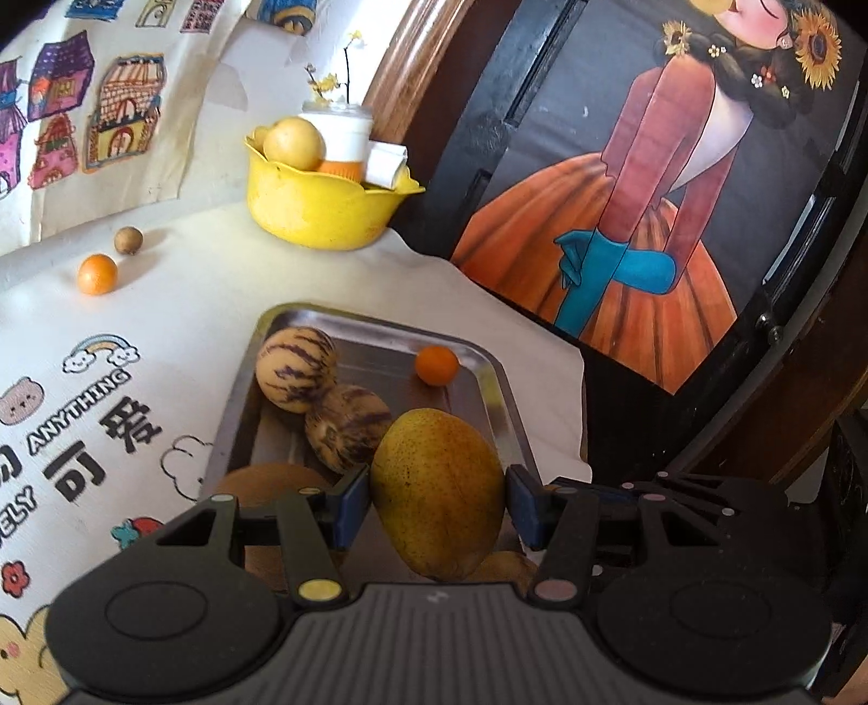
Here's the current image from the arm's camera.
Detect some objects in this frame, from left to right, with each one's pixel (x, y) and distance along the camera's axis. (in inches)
small brown longan: [128, 240]; 10.3 in
brown round fruit: [260, 485]; 5.8 in
striped pepino melon: [294, 366]; 8.4 in
yellow round fruit: [295, 142]; 11.9 in
yellow bowl: [314, 210]; 13.9 in
striped pepino melon: [344, 428]; 7.9 in
white cup: [345, 129]; 13.4 in
metal tray: [376, 356]; 12.6 in
orange fruit: [435, 365]; 11.9 in
yellow round fruit: [437, 486]; 5.0 in

